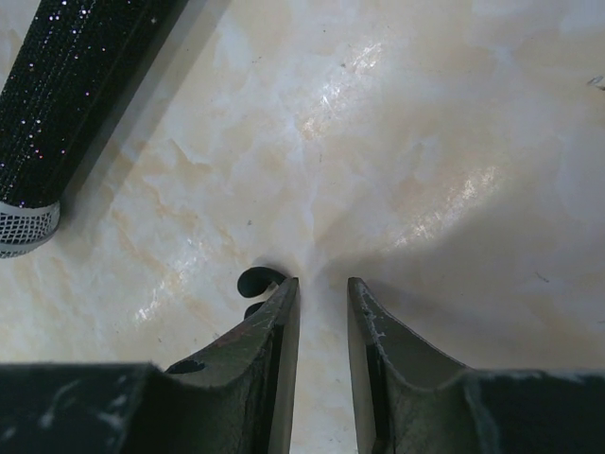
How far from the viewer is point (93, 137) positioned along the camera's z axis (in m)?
0.205

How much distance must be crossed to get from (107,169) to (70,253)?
0.210 feet

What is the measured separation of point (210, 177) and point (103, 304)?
111 millimetres

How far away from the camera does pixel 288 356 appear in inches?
4.69

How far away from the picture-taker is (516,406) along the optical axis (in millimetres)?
30

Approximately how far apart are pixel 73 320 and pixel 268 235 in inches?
6.40

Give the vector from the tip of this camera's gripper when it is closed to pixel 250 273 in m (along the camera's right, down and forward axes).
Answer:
(-0.029, -0.003, 0.019)

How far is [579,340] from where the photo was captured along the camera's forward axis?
0.113 meters

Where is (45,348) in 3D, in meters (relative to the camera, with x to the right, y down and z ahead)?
(-0.169, 0.080, 0.281)

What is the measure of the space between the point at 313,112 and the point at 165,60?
8.3 cm

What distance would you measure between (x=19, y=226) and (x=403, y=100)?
0.655 feet

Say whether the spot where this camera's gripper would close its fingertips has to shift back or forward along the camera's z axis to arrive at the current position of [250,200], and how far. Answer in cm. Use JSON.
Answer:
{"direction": "forward", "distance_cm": 2.5}

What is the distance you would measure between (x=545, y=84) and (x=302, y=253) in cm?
10.1

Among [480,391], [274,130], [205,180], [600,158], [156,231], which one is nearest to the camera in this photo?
[480,391]

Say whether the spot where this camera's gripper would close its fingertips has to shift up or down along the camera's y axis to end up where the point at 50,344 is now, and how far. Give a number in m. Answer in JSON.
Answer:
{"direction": "down", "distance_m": 0.055}

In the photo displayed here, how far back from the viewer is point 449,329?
0.134 m

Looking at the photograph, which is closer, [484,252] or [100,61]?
[484,252]

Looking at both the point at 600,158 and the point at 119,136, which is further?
the point at 119,136

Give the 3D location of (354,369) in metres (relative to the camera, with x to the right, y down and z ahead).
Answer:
(0.017, 0.048, 0.136)

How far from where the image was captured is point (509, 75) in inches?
4.57

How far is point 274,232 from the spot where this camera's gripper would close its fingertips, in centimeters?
3.4

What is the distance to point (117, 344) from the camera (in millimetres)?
237

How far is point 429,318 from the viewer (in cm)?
13.7

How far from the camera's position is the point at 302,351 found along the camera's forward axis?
16.8cm

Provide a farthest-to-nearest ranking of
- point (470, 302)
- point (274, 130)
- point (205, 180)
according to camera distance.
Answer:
point (205, 180) → point (274, 130) → point (470, 302)

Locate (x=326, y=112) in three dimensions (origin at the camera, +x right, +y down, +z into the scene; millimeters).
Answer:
(9, -42, 150)

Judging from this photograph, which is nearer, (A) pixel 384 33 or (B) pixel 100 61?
(A) pixel 384 33
